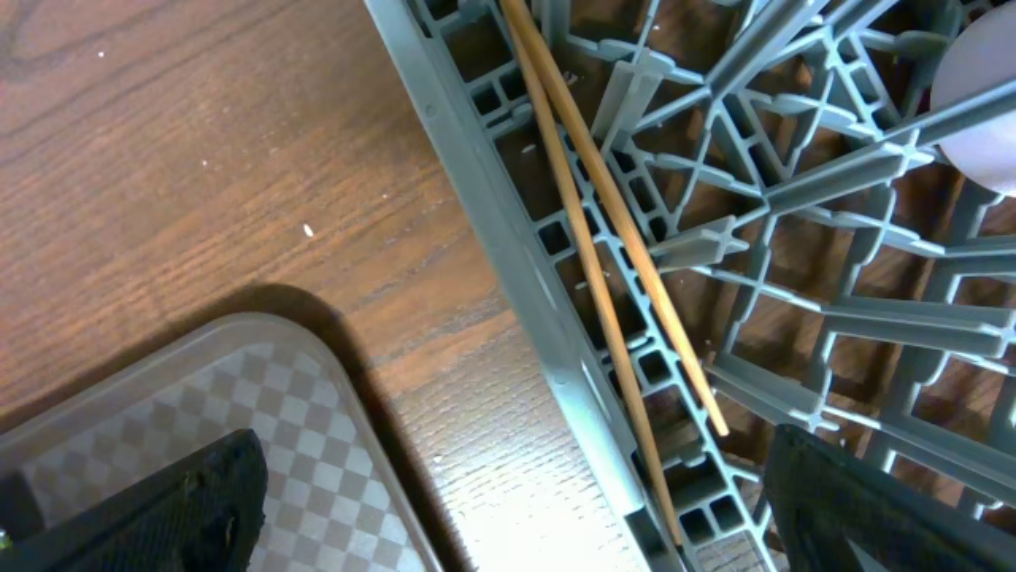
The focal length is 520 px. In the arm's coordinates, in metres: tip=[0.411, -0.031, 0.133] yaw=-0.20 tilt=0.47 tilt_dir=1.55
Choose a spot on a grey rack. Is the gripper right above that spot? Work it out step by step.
Grey rack: pixel (496, 113)
Where the gripper would land: (532, 371)
Gap right in the picture ≈ -0.014 m
Gap up in the picture ≈ 0.109 m
Picture right, in the arm's axes = (cos(yaw), sin(yaw)) = (cos(-0.20), sin(-0.20)) = (0.980, -0.199)
Picture up, in the arm's axes = (-sin(yaw), cos(yaw)) = (0.199, 0.980)
Move = gap right * picture right + gap up * picture up = -0.014 * (0.980, -0.199) + 0.109 * (0.199, 0.980) = (0.008, 0.110) m
Goal = tip + move = (0.411, -0.031) + (0.008, 0.110) = (0.419, 0.079) m
Length of the move = sqrt(0.008^2 + 0.110^2) = 0.110 m
Lined up (within 0.02 m)? 0.110 >= 0.02, so no
